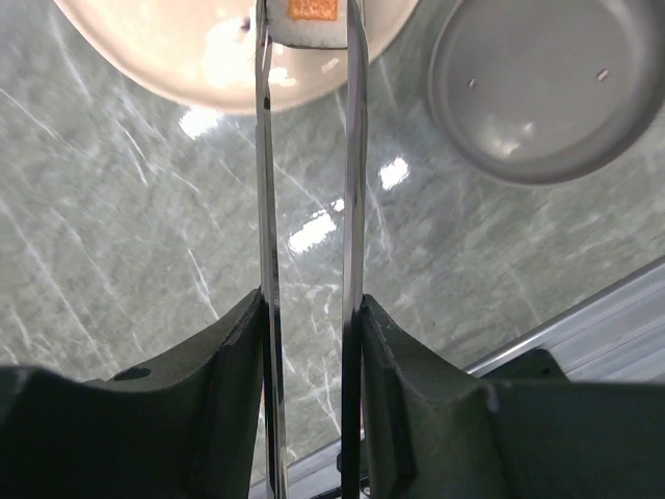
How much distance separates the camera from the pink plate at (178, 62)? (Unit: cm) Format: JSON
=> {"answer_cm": 22.0}
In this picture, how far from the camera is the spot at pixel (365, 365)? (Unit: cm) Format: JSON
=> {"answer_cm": 11.4}
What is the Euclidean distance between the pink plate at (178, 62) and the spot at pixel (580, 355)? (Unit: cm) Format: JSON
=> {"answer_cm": 33.9}
